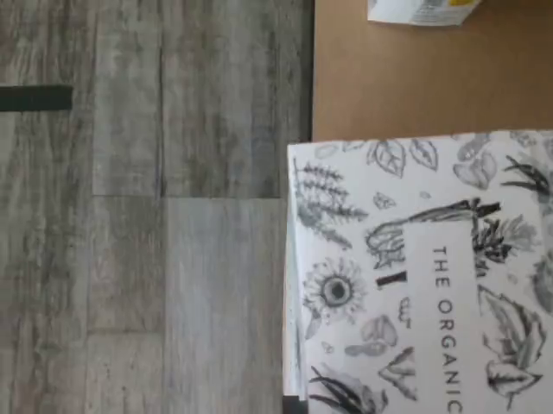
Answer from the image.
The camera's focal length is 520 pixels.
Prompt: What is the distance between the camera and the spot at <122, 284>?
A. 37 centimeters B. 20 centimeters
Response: A.

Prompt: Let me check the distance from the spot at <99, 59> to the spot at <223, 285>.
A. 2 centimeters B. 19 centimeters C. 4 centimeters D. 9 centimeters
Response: B.

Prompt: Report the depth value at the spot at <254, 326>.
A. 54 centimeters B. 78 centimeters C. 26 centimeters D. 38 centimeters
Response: D.

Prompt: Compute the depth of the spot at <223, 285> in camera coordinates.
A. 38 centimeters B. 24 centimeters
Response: A.

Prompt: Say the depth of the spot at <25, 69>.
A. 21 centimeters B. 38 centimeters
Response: B.

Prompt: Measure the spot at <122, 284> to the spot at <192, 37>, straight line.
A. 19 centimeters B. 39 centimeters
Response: A.

